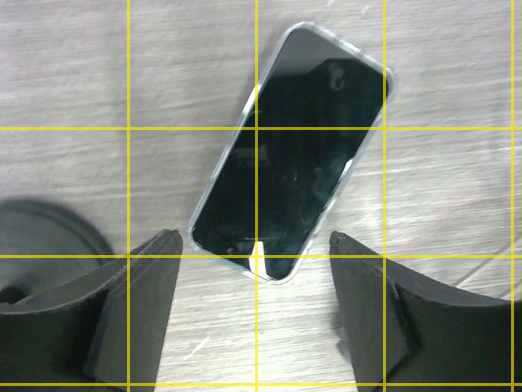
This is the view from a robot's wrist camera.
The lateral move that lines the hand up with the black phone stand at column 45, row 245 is 126 millimetres to the left.
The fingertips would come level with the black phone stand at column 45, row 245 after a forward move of 19 millimetres.
